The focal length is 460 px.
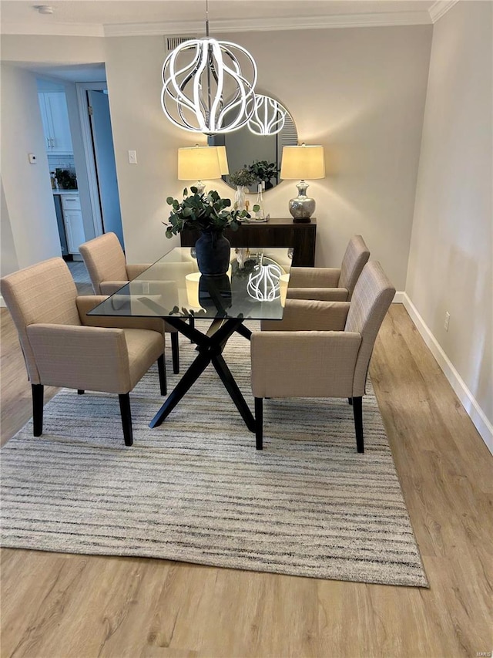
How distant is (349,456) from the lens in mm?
2227

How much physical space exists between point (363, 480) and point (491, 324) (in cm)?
104

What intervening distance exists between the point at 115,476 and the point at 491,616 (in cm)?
154

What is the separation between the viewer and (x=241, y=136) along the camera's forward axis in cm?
409

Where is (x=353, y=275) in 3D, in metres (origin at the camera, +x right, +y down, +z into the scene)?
(0.64, -0.31, 2.72)

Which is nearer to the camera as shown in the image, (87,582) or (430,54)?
(87,582)

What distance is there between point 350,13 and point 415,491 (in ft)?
11.5

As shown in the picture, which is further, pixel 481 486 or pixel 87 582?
pixel 481 486

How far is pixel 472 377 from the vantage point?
8.38 feet

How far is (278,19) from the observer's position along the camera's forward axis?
3.65 meters

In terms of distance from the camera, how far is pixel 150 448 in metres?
2.28

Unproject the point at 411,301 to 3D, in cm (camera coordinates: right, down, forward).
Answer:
(147, -25, 409)

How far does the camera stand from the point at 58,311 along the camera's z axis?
243cm

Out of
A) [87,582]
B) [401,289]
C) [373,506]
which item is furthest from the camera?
[401,289]

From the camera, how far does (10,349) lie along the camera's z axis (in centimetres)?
349

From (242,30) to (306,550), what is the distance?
3.83 metres

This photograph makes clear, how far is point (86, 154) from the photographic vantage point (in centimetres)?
545

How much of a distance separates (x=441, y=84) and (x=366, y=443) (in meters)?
2.67

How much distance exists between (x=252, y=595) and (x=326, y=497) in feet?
1.82

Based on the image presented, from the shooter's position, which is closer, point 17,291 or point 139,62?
point 17,291

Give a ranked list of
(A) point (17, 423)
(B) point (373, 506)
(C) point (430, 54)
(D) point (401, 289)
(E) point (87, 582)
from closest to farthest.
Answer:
(E) point (87, 582)
(B) point (373, 506)
(A) point (17, 423)
(C) point (430, 54)
(D) point (401, 289)

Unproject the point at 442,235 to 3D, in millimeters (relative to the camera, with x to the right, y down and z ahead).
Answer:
(1374, -653, 3215)

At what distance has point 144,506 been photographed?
1920mm
